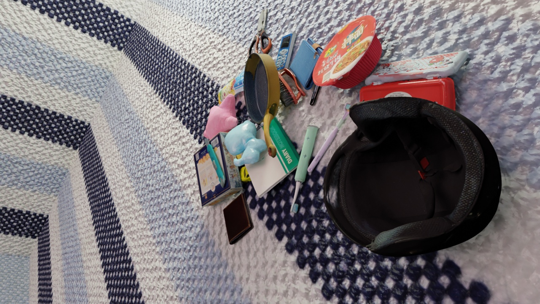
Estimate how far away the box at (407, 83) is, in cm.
77.0
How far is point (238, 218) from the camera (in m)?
1.098
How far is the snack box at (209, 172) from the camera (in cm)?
119.1
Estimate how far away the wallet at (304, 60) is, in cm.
104.4
